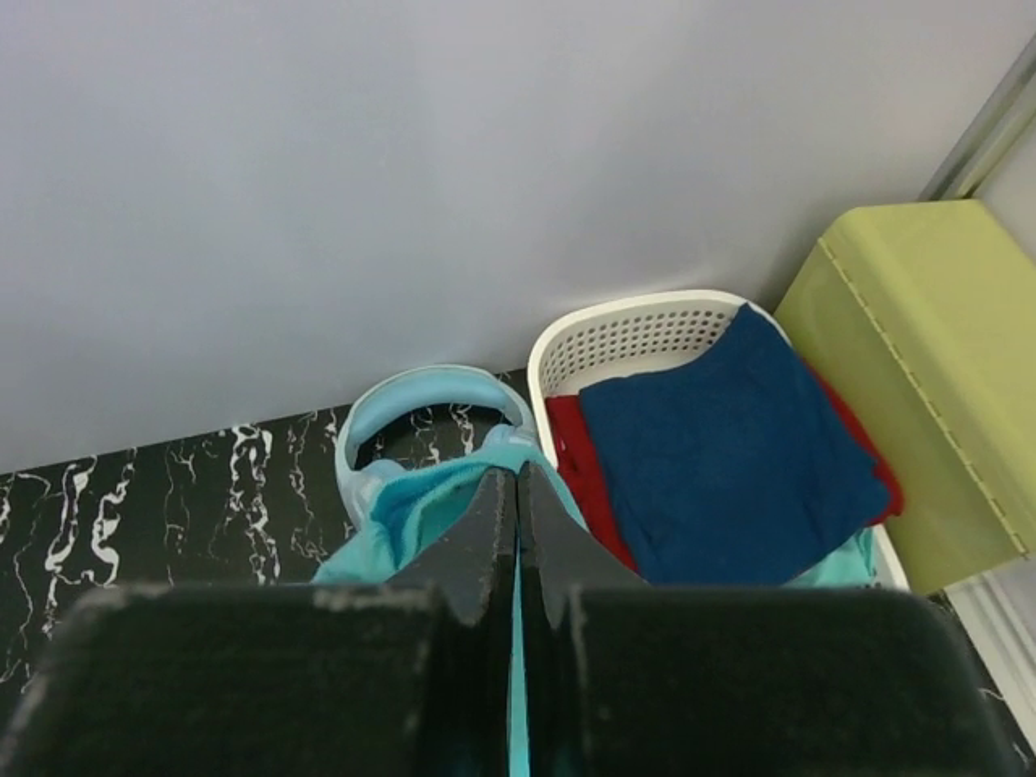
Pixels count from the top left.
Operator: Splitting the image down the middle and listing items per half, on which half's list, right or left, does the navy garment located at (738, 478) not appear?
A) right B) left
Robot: B) left
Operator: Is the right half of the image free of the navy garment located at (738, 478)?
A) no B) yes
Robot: A) no
